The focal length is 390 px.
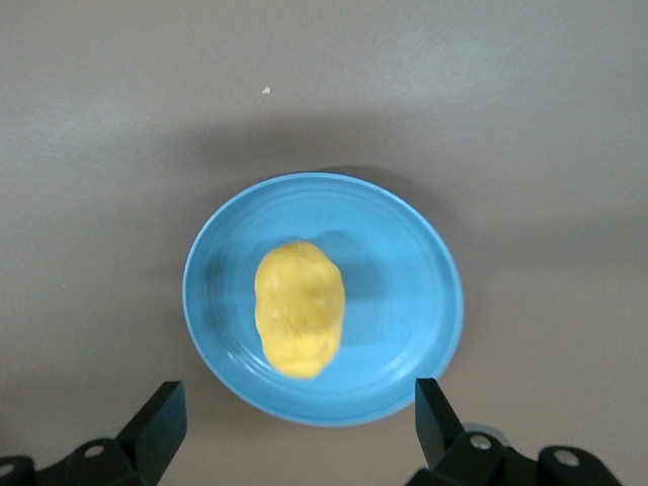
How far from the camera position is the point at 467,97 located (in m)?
0.252

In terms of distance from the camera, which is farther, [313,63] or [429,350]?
[429,350]

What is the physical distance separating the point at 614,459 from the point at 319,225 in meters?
0.314

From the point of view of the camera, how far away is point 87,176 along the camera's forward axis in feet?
0.968

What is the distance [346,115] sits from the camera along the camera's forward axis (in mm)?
263

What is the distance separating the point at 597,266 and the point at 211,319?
288 millimetres

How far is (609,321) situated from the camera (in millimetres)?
288

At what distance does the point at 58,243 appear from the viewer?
1.037 feet

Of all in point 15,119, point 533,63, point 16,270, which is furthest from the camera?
point 16,270

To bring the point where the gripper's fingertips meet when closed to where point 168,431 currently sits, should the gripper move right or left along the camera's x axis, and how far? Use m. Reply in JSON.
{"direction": "left", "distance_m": 0.043}

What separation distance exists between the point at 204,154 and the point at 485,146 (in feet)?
0.640

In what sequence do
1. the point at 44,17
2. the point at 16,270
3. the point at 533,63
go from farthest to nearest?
the point at 16,270, the point at 44,17, the point at 533,63

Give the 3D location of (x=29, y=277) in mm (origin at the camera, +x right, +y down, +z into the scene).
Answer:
(-251, 28, 329)

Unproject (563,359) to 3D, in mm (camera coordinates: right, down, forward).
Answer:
(184, 90, 301)

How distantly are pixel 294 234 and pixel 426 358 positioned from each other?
0.136 metres

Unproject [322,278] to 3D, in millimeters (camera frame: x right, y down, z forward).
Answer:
(-3, 23, 258)

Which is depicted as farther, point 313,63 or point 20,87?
point 20,87

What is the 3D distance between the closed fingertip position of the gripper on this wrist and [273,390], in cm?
17.1

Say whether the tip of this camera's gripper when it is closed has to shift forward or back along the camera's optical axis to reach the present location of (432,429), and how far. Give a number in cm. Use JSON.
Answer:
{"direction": "back", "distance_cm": 4.0}

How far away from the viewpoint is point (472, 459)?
9.7 centimetres

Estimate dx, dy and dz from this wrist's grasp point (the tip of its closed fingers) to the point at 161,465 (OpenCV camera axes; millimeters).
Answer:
(-43, 13, -36)

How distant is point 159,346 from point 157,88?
0.687ft

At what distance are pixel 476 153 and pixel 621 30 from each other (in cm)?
10.4

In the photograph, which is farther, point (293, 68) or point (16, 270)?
point (16, 270)

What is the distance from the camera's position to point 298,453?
1.176 ft

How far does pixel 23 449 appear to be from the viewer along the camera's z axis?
0.393 m

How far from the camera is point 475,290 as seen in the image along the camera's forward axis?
0.956 feet
